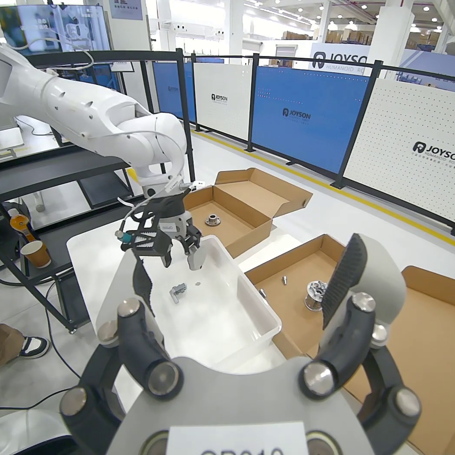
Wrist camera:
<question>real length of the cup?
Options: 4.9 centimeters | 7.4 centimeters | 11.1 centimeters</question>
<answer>11.1 centimeters</answer>
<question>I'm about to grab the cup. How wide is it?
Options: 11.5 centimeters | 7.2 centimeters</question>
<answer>7.2 centimeters</answer>
